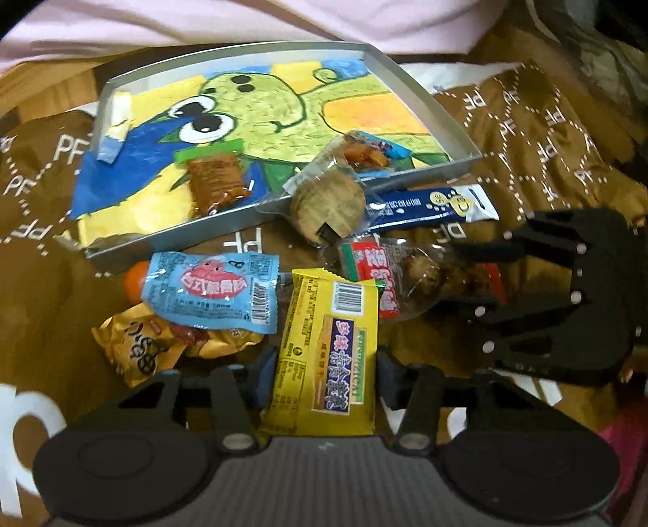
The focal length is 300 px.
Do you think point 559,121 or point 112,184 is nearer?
point 112,184

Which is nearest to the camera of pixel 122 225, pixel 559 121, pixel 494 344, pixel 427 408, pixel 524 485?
pixel 524 485

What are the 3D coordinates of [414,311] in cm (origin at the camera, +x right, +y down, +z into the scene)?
(5.9, 2.0, 19.7)

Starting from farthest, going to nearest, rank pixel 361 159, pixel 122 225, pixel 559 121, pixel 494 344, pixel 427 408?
1. pixel 559 121
2. pixel 361 159
3. pixel 122 225
4. pixel 494 344
5. pixel 427 408

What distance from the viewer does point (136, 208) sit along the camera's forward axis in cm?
20.2

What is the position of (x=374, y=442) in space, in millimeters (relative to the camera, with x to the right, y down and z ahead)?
(11, 37, 62)

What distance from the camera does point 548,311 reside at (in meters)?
0.133

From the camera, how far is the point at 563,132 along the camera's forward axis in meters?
0.280

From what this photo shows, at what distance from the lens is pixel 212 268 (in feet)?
0.623

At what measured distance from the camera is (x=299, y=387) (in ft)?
0.427

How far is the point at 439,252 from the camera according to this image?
218mm

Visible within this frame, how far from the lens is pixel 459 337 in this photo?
0.197 meters

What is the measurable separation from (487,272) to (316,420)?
0.182 metres

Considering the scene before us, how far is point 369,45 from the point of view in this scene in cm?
32.3

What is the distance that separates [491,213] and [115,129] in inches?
15.04

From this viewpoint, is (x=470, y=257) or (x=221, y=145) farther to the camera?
(x=221, y=145)

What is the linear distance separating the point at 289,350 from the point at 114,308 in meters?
0.129

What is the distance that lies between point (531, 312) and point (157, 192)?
0.279m

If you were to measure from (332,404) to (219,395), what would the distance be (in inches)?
2.51

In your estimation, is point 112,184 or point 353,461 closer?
point 353,461

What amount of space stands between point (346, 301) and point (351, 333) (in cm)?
1.9

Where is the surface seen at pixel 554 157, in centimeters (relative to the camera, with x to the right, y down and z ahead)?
(30.0, -16.4, 28.5)

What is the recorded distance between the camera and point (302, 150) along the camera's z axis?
0.256 metres
